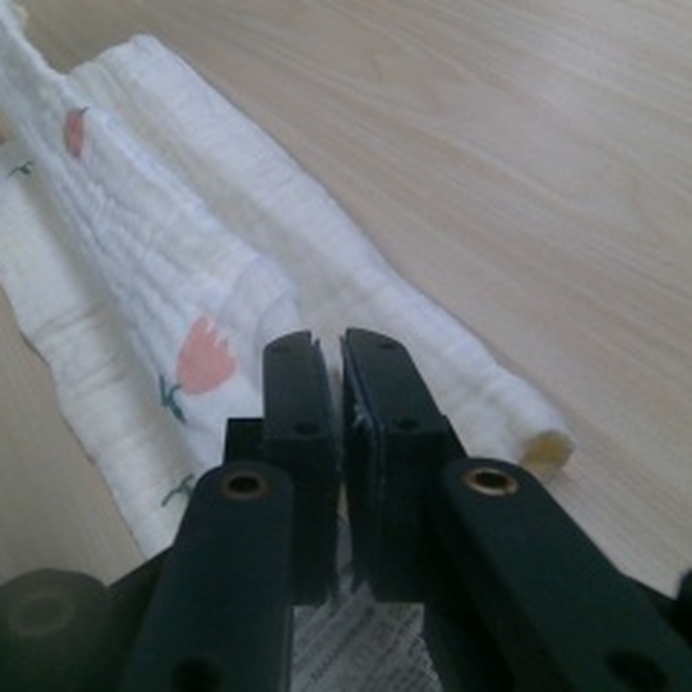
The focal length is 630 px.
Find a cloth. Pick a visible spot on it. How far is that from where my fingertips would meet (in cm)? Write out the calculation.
Where the fingertips would meet: at (322, 381), depth ≈ 11.2 cm
Cloth: at (174, 252), depth ≈ 18.3 cm
Ahead = object depth - fingertip depth = 18.3 - 11.2 = 7.1 cm
Right of the fingertips ≈ -3.8 cm
Down from the fingertips ≈ -3.4 cm
Straight-line distance = √(ahead² + right² + down²) = √(7.1² + (-3.8)² + (-3.4)²) = 8.7 cm
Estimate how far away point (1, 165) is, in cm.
31.2
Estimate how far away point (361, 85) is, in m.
0.289
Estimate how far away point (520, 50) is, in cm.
28.0
